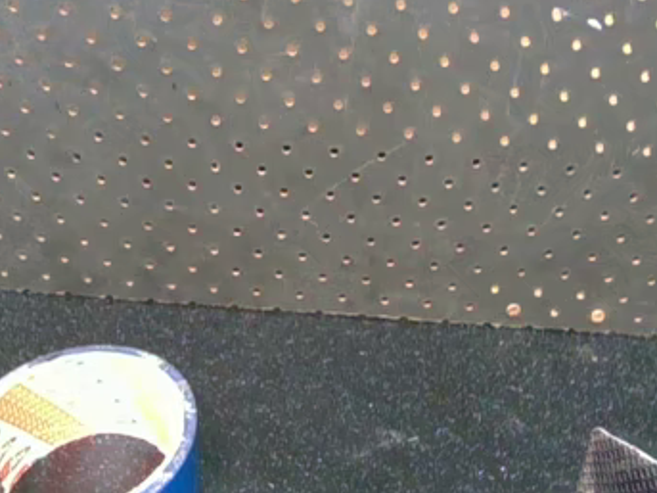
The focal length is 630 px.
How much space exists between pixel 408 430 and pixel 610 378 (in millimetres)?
129

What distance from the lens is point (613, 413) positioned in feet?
1.10

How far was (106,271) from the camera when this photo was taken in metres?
0.37

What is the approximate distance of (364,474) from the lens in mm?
285

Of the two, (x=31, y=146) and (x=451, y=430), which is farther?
(x=31, y=146)

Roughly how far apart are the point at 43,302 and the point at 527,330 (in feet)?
0.97

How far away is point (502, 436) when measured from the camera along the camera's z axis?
313 millimetres

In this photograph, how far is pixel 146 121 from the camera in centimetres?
33.4

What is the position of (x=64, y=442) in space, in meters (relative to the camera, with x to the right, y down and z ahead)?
(-0.122, 0.090, 0.281)

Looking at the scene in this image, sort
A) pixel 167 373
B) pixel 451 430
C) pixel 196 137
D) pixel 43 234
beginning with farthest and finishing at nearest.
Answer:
pixel 43 234, pixel 196 137, pixel 451 430, pixel 167 373

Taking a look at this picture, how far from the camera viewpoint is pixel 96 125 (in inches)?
13.14

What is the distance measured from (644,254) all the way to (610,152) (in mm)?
69

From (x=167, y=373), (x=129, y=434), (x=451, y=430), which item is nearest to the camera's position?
(x=167, y=373)

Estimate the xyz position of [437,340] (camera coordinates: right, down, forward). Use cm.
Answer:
(6.4, 5.6, 37.6)

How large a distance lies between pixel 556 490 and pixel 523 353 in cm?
9.6

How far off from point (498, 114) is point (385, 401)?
16.2 centimetres

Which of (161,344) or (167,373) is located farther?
(161,344)

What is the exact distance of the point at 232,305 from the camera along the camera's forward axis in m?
0.38

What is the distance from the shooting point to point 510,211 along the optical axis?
36.0 centimetres

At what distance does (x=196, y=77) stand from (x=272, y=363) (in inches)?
6.21

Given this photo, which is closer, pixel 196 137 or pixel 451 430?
pixel 451 430

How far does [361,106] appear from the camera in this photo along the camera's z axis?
0.33 m

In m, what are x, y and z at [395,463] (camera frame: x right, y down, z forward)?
(0.031, 0.100, 0.292)
